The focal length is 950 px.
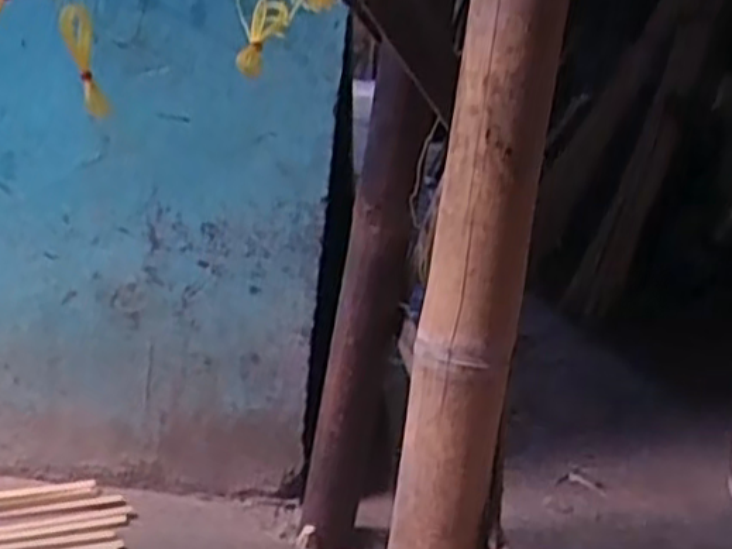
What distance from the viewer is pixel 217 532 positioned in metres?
1.04

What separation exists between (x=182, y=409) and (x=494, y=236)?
621 mm

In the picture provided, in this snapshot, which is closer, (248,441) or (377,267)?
(377,267)

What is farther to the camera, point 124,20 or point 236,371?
point 236,371

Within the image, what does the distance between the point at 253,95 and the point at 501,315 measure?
0.46 m

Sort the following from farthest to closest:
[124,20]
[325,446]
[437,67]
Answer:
[325,446]
[124,20]
[437,67]

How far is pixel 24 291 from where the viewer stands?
3.277 ft

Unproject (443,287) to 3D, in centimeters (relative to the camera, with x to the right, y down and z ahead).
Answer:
(4.5, 0.7, 55.4)

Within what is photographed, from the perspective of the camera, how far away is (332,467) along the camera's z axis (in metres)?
1.02

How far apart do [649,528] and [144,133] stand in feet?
2.51

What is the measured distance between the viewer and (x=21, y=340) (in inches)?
40.15

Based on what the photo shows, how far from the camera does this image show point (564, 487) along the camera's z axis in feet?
4.11

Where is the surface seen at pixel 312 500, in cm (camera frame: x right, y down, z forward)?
(-5.9, 24.7, 103.7)

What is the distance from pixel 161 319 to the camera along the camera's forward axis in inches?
40.32

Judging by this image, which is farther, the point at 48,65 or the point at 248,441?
the point at 248,441

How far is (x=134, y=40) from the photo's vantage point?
35.38 inches

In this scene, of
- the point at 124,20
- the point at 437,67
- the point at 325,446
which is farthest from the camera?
the point at 325,446

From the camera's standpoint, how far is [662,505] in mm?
1243

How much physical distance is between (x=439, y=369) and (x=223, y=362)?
53.6 cm

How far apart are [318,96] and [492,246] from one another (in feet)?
1.49

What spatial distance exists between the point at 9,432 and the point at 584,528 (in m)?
0.69

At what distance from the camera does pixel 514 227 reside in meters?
0.55

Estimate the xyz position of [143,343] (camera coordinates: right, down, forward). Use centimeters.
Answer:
(-24.3, 7.5, 103.6)
